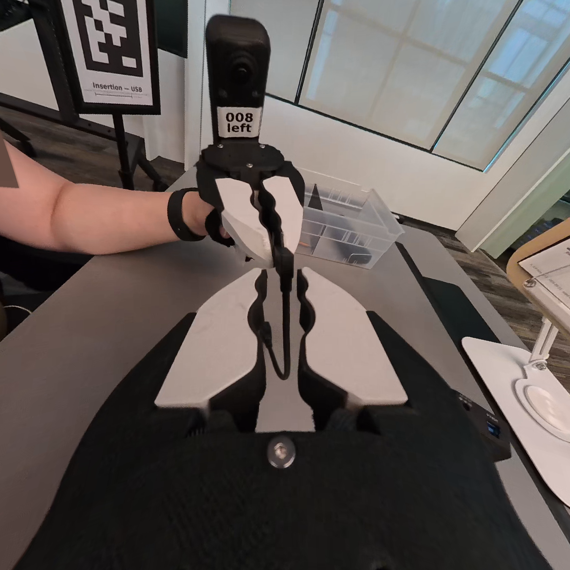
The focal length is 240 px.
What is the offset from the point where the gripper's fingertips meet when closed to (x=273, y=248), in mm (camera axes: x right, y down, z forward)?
(-7, -18, 18)

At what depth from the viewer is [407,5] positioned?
1.964 m

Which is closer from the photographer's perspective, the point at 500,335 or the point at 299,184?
the point at 299,184

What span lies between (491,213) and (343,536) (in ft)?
12.243

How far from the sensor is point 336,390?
6.6 cm

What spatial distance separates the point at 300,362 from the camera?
7.6 cm

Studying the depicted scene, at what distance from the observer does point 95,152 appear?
208.5cm

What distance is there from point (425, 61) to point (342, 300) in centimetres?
317.5

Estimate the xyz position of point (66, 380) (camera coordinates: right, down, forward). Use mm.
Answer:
(-202, 88, 221)

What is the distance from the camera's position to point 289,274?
142 millimetres

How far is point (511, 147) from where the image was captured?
2532 millimetres

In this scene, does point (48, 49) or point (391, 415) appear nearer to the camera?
point (391, 415)

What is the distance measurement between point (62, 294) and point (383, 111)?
3049 millimetres

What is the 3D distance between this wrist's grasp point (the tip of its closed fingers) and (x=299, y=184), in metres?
0.105

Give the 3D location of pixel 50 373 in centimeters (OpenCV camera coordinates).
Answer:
(-21.8, 8.2, 22.2)

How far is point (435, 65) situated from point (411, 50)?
0.274 meters

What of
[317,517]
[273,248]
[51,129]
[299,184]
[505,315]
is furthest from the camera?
[51,129]

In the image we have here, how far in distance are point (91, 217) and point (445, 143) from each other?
3348 millimetres

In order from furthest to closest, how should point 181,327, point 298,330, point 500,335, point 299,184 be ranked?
point 500,335, point 298,330, point 299,184, point 181,327

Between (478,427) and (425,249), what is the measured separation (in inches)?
22.75

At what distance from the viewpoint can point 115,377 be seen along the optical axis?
234mm

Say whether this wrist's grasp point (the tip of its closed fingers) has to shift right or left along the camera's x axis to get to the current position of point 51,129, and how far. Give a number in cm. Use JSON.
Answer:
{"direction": "left", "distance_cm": 210.6}

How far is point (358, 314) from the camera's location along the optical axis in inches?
3.65

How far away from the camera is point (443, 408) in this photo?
0.062 metres

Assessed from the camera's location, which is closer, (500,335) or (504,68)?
(500,335)

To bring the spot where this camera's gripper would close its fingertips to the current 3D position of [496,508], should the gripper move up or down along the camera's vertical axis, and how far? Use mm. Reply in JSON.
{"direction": "down", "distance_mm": 50}

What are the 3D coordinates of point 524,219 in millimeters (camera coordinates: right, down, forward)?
(2720, -746, 2713)
